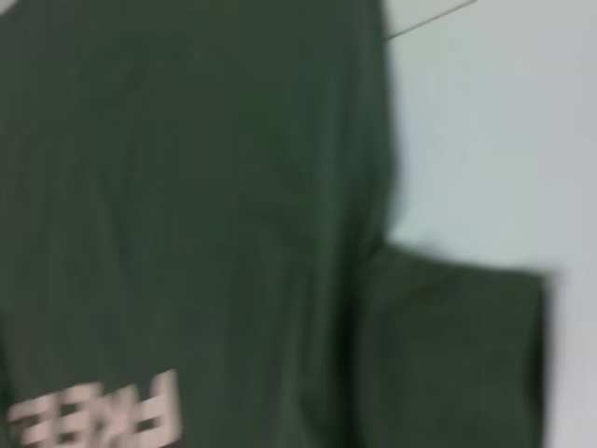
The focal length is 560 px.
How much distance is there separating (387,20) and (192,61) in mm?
177

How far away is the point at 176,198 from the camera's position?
1.415 feet

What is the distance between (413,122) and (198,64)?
21.1 centimetres

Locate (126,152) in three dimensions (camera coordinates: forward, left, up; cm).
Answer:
(48.3, 15.1, 6.2)

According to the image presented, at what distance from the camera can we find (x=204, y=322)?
37.6cm

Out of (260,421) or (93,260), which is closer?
(260,421)

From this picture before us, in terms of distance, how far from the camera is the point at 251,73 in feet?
1.41

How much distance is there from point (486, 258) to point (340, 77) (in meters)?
0.16

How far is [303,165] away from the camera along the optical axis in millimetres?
375

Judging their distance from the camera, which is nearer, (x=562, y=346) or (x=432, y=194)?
(x=562, y=346)

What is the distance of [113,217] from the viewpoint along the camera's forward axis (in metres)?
0.47

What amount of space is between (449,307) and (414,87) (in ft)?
0.45

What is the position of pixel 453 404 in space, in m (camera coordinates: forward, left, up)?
(0.279, -0.073, -0.088)

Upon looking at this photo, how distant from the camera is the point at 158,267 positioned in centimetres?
41.9

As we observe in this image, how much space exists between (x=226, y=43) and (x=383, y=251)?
0.772 ft

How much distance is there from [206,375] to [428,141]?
20.0cm

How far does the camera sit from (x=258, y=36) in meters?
0.44

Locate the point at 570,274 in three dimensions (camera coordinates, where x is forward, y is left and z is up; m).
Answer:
(0.269, -0.126, -0.023)

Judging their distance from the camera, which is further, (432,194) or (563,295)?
(432,194)

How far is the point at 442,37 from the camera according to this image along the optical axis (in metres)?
0.35

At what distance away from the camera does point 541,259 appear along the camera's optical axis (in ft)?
0.91

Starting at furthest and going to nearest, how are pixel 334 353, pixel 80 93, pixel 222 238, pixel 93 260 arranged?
pixel 80 93 → pixel 93 260 → pixel 222 238 → pixel 334 353

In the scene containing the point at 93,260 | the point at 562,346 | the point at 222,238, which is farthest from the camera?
the point at 93,260
